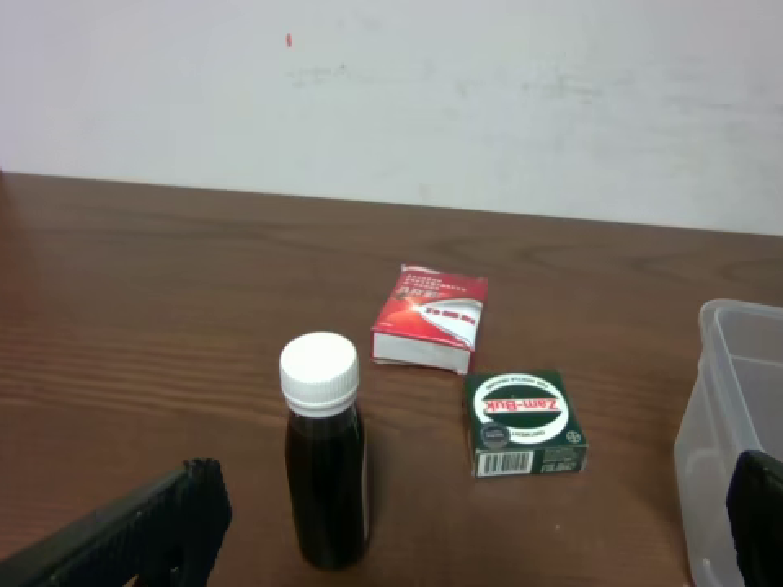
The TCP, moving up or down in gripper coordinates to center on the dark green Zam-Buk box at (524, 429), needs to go 0.13 m down.
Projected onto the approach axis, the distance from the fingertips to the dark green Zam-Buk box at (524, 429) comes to 0.16 m.
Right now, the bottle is 0.13 m from the gripper tips.
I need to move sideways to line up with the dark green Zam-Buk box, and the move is 0.03 m to the right.
